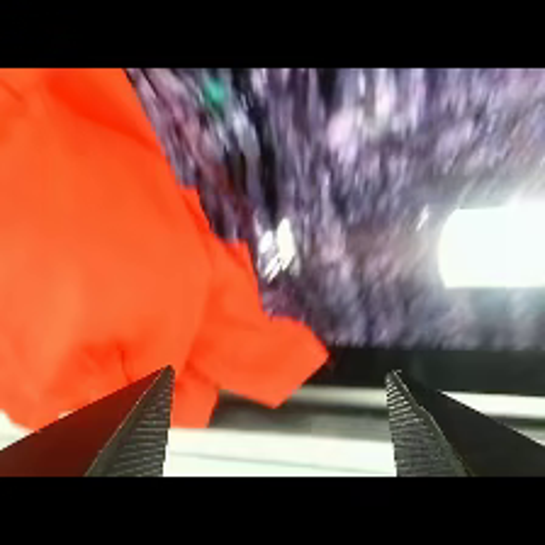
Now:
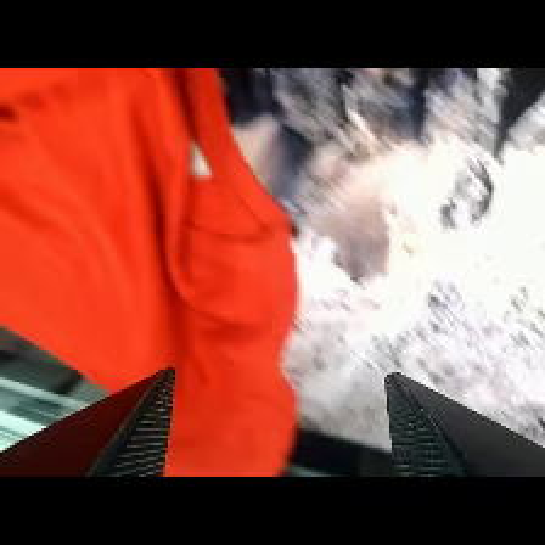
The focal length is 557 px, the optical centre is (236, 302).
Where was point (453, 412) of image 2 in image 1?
on the gripper
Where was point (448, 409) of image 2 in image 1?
on the gripper
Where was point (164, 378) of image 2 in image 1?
on the gripper
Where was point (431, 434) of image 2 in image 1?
on the gripper
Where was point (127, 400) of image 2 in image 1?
on the gripper
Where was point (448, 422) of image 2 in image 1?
on the gripper
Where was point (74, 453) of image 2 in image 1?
on the gripper
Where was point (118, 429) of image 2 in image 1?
on the gripper
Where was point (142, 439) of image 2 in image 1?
on the gripper
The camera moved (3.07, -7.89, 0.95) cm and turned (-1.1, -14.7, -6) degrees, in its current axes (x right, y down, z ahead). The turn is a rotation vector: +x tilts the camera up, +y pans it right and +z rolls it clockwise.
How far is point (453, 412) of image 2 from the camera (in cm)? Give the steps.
Same point in image 1: it moves with the camera, so can't triangulate
Depth by eye ≈ 13.1 cm
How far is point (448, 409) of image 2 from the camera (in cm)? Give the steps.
Same point in image 1: it moves with the camera, so can't triangulate
Depth by eye ≈ 13.2 cm
